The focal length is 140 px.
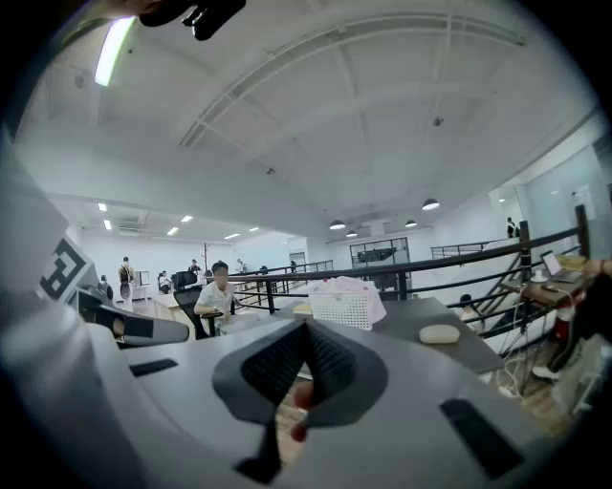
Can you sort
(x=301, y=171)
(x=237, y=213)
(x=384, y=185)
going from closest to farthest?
(x=237, y=213)
(x=301, y=171)
(x=384, y=185)

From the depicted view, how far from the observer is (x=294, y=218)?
4685 millimetres

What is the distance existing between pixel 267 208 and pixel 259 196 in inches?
15.76

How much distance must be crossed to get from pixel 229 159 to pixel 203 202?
118.0cm

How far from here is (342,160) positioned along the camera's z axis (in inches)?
133.56

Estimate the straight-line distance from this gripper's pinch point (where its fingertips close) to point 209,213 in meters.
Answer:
3.17

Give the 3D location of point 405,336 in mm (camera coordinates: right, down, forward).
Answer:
(432, 389, 501)

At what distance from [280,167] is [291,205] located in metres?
1.33

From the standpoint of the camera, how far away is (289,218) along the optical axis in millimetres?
4491

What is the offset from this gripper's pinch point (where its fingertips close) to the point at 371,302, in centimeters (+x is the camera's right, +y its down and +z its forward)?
(31.4, 20.7, 52.7)

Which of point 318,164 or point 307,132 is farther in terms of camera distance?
point 318,164

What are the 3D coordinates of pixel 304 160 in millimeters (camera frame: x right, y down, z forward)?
(-60, -2171, 3294)

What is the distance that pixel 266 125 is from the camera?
6.989 feet

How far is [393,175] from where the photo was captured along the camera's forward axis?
150.06 inches

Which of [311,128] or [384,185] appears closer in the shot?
[311,128]

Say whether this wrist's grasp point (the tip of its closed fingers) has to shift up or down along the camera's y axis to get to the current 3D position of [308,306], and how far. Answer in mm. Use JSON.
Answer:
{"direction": "down", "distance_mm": 409}

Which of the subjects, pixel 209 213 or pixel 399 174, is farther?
pixel 399 174

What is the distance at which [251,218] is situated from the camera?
11.095 feet

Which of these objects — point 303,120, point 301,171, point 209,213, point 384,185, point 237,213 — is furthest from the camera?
point 384,185

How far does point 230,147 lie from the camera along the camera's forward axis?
2.42 m

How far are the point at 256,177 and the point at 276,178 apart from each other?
695mm

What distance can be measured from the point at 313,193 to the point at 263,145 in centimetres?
237.9

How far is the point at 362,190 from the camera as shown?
4.64 meters

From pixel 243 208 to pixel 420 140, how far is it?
452.4cm

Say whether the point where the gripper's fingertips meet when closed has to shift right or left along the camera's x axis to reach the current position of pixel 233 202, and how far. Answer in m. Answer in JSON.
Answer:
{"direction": "left", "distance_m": 1.607}

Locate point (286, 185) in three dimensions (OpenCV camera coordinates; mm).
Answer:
(-623, -1884, 4166)

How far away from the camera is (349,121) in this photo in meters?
2.31
